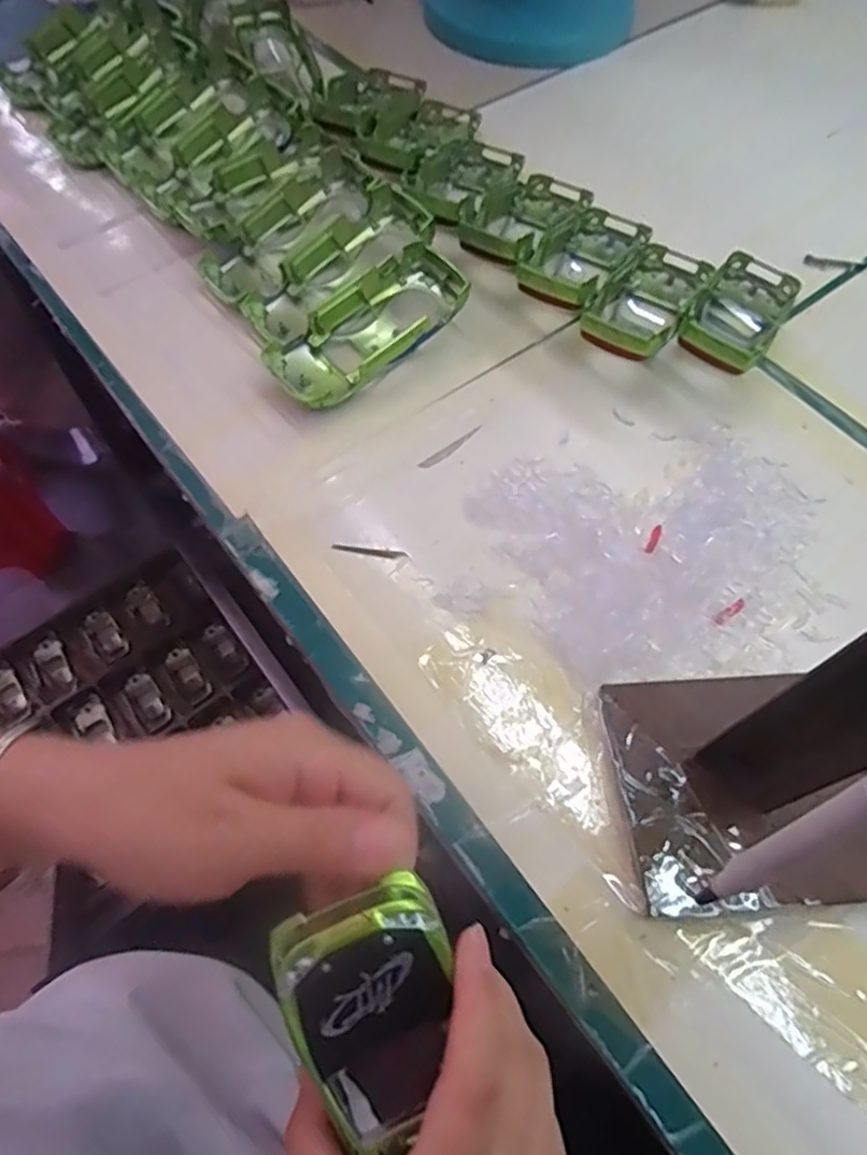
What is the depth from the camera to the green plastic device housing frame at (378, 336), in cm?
42.4
